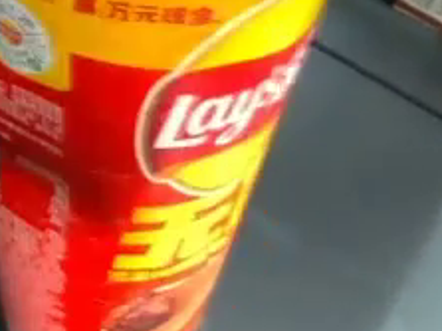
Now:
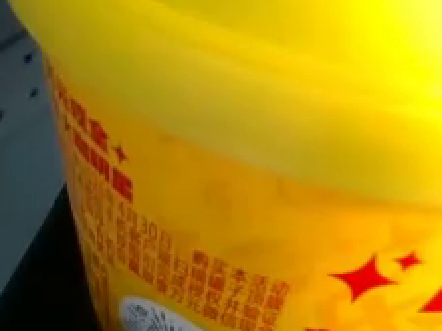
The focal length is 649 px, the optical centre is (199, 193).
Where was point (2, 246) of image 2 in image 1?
hidden
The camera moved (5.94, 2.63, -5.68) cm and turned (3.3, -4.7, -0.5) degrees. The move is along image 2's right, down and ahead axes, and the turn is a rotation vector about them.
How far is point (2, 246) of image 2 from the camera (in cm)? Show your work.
Same point in image 1: hidden, so can't triangulate
Estimated depth ≈ 30.8 cm
